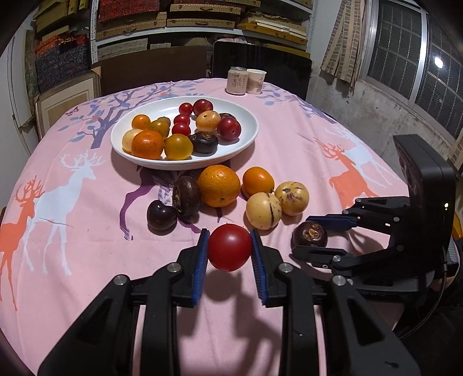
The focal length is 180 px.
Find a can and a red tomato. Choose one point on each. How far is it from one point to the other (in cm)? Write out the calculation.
Can: pixel (237, 80), depth ≈ 47.8 cm
Red tomato: pixel (229, 247), depth ≈ 10.3 cm
Gap in the image plane ≈ 37.6 cm
Depth gap = 47.8 - 10.3 = 37.5 cm
Straight-line distance = sqrt(gap in the image plane^2 + depth gap^2) = sqrt(37.6^2 + 37.5^2) = 53.1 cm
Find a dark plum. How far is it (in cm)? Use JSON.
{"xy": [161, 215], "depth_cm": 16.4}
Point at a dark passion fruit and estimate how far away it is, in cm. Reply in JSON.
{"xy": [186, 196], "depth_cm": 16.9}
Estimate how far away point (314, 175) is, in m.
0.258
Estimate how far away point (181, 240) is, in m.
0.170
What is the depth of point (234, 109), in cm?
34.4
